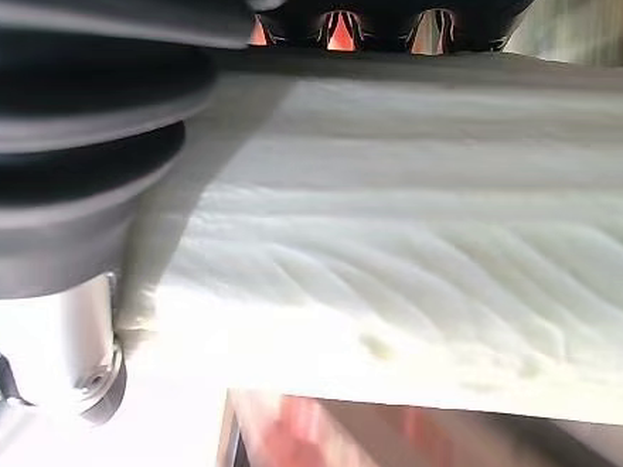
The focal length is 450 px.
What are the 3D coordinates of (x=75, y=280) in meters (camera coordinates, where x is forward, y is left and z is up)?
(0.064, 0.032, -0.007)

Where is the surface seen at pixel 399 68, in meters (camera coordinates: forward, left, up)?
(0.091, -0.018, 0.033)

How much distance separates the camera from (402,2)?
0.092 metres

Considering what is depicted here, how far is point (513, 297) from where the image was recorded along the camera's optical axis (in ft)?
0.226

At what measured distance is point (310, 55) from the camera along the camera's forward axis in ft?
0.309

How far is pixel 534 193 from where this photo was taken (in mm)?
74

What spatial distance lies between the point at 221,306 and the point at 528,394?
5.6 cm

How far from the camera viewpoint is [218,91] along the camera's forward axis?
89 mm

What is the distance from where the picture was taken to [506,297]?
69mm

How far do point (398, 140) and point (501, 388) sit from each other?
48 millimetres

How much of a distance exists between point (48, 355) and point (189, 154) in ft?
0.131

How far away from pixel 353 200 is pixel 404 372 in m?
0.032

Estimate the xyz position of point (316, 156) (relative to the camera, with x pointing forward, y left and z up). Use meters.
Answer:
(0.081, -0.001, 0.014)

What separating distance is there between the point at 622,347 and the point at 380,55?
7.1cm

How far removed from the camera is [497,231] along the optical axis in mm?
73

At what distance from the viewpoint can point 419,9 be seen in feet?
0.302

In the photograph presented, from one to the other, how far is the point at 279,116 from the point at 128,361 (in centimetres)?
5.3

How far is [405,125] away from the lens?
0.083 metres
